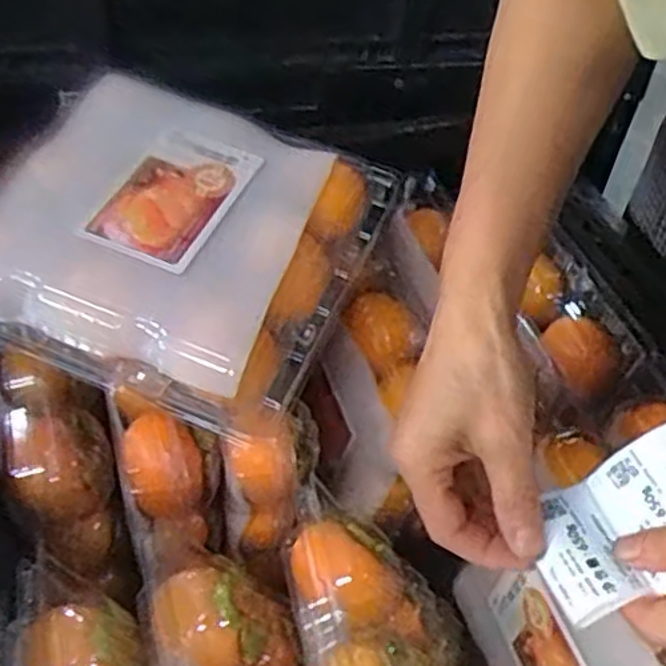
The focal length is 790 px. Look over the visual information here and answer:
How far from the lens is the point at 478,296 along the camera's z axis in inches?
13.97

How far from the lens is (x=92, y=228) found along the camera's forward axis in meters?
0.400

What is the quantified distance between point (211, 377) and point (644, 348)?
9.78 inches

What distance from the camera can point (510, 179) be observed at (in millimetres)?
360

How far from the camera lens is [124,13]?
472 millimetres

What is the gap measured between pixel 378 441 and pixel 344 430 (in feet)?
0.096

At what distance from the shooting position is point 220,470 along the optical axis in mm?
419

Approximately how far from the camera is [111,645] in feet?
1.145

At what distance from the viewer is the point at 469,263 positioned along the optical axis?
360 mm

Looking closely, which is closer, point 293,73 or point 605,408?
point 605,408

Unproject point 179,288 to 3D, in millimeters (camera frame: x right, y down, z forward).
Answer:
(-73, -21, 382)

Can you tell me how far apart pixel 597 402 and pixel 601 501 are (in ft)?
0.321

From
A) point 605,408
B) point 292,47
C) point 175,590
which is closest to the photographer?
point 175,590

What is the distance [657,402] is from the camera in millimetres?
425

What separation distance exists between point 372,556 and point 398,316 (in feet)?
0.474

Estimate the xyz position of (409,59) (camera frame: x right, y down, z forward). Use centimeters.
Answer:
(5.3, -19.0, 55.0)

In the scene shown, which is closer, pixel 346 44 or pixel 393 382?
pixel 393 382

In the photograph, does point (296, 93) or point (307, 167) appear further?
point (296, 93)

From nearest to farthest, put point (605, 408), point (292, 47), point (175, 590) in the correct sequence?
point (175, 590) → point (605, 408) → point (292, 47)

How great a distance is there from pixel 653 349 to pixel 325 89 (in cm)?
27.7

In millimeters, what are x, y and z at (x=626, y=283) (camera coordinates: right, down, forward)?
(177, -30, 473)

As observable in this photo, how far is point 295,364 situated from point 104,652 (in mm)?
157

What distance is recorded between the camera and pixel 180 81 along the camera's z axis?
516 millimetres
